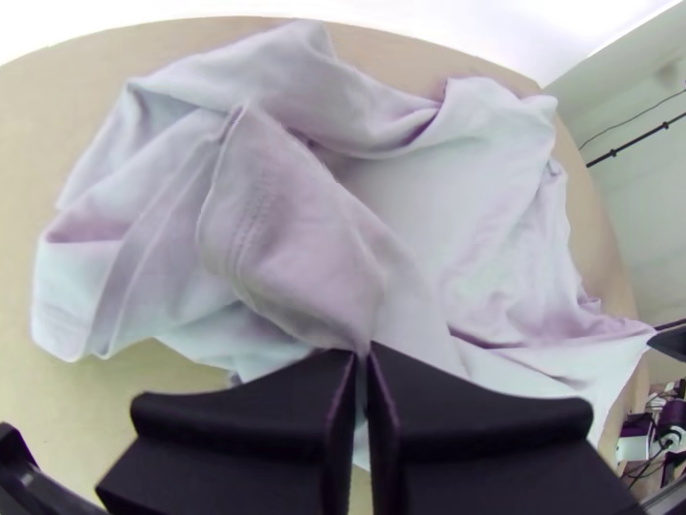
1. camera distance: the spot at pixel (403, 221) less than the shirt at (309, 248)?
No.
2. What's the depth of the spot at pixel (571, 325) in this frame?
Around 26.5 centimeters.
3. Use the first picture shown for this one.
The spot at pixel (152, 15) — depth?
Around 17.4 centimeters.
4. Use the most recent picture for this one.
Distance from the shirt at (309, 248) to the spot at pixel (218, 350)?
Around 5.8 centimeters.
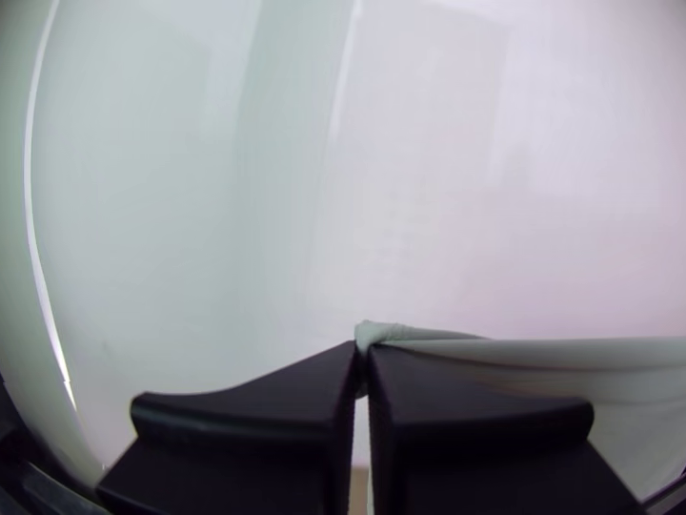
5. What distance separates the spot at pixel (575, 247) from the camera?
Around 39.3 centimeters.
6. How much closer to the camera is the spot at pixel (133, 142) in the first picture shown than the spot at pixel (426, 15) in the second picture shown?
18.4 centimeters.
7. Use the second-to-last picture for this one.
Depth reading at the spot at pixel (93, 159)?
Around 13.6 centimeters.
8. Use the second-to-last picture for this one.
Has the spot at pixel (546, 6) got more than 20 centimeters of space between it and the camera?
Yes.
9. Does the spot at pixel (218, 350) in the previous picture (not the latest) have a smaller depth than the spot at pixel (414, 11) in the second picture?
Yes.
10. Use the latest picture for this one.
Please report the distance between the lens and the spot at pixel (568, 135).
Around 35.6 centimeters.
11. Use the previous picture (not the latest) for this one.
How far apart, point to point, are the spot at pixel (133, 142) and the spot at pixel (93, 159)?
Around 2.6 centimeters.
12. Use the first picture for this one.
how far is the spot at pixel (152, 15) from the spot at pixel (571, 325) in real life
Around 46.8 centimeters.
